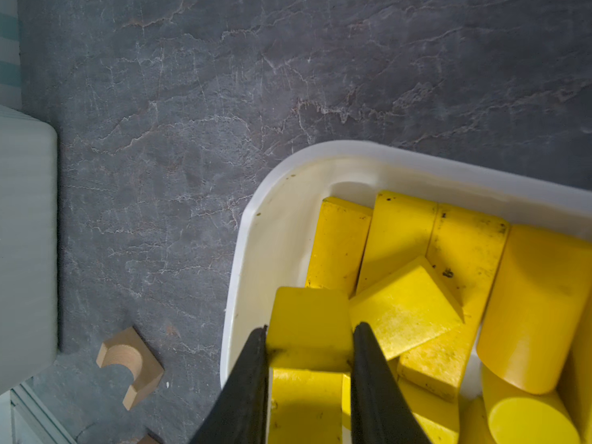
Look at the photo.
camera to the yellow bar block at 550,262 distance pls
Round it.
4 in
